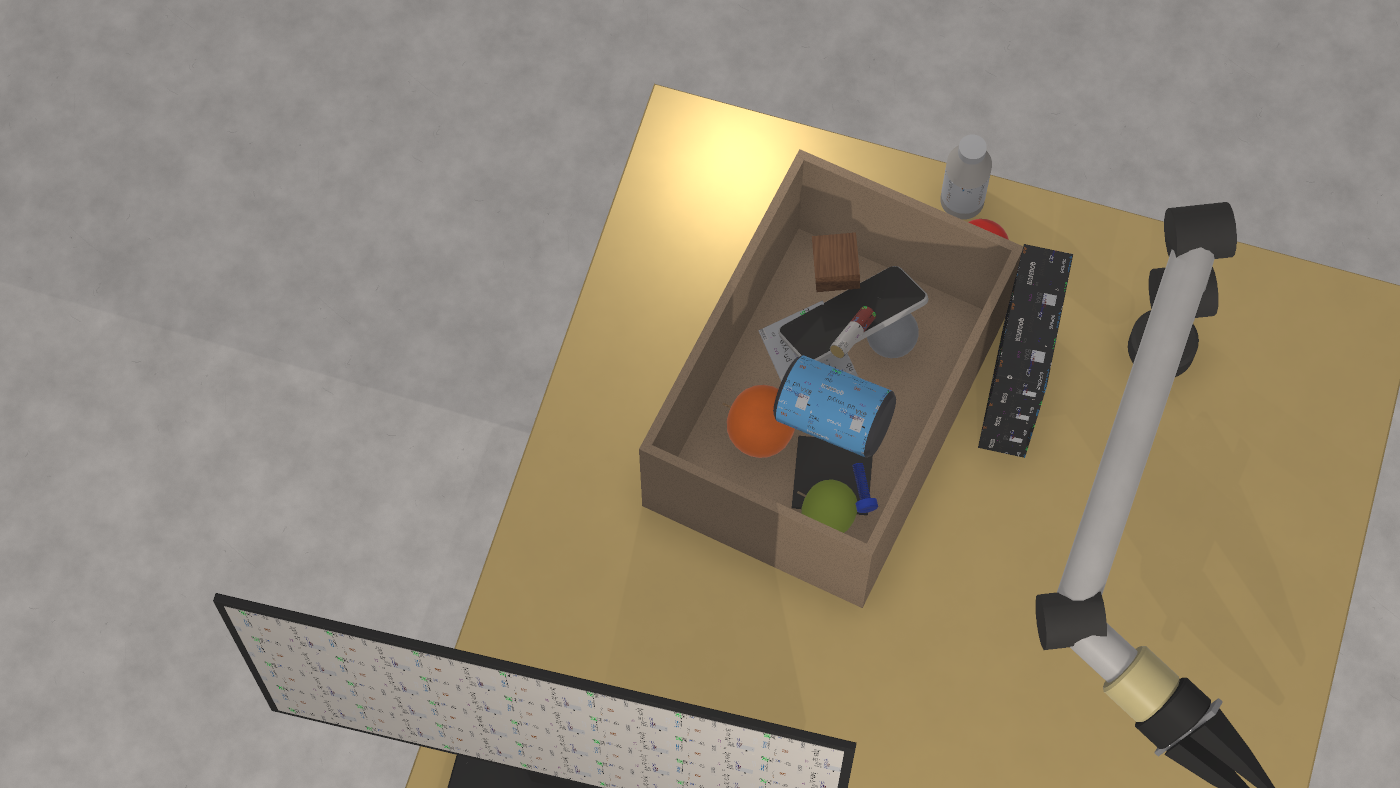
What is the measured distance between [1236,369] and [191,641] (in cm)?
149.8

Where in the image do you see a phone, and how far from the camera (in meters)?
(838, 312), 2.921 meters

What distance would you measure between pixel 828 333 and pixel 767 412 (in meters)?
0.106

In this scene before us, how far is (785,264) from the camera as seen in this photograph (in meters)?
3.044

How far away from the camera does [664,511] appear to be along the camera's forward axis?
114.96 inches

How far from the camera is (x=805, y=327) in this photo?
291.7 centimetres

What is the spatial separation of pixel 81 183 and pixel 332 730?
0.908 m

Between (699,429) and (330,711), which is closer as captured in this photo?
(330,711)

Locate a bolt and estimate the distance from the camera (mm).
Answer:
[863,491], 2882 mm

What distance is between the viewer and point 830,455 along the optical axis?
2951 mm

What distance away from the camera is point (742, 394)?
2.916m

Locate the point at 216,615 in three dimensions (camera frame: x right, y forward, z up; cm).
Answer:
(-65.5, 371.6, -30.0)

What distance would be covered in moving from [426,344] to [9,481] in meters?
0.604

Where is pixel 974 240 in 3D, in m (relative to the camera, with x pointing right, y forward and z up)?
(0.289, 2.885, 0.161)

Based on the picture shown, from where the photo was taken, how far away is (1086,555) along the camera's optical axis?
271.2 cm

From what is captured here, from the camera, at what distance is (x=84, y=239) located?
392.9cm

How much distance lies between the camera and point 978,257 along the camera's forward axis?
2.916 m

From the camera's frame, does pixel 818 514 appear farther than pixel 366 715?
Yes

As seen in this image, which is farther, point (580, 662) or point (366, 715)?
point (580, 662)
